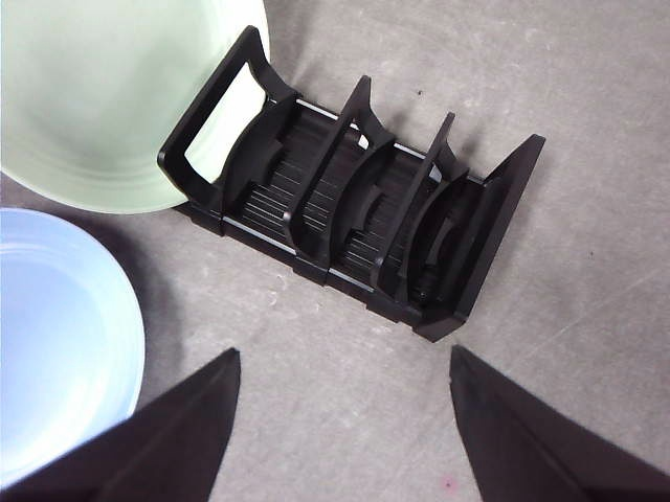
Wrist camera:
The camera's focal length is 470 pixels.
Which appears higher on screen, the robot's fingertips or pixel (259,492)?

The robot's fingertips.

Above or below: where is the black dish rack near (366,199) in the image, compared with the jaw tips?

Above.

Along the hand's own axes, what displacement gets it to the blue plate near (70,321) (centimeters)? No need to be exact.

Left 17 centimeters / down 8 centimeters / forward 16 centimeters.

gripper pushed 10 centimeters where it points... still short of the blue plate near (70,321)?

Yes.

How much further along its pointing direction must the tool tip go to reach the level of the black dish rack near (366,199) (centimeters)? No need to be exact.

Roughly 21 centimeters.

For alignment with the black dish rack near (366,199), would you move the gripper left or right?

Right.

